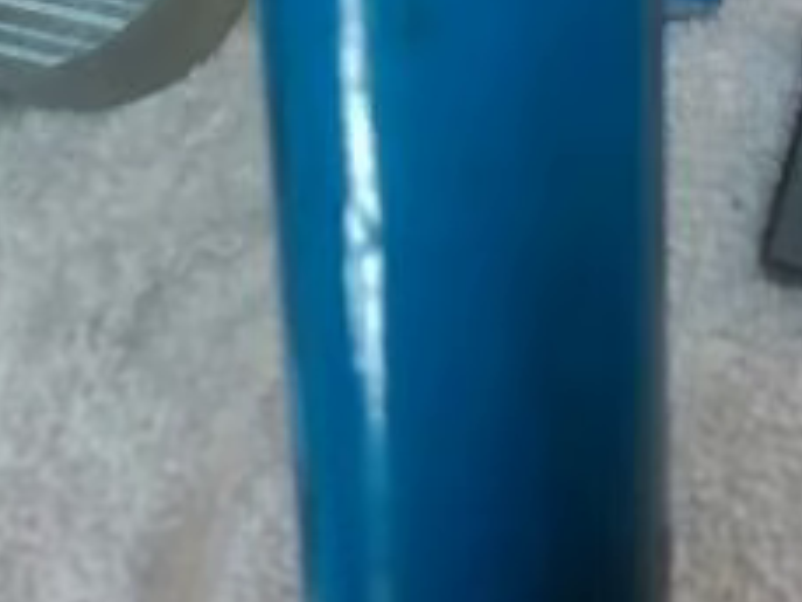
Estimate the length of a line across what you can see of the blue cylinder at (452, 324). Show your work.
True size ≈ 1.5 cm
Endpoints: (288, 336), (659, 310)
Size in the image = sqrt((659 - 288)^2 + (336 - 310)^2) = 372 px
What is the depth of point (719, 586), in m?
0.26
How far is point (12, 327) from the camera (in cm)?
28.3
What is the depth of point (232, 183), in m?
0.28
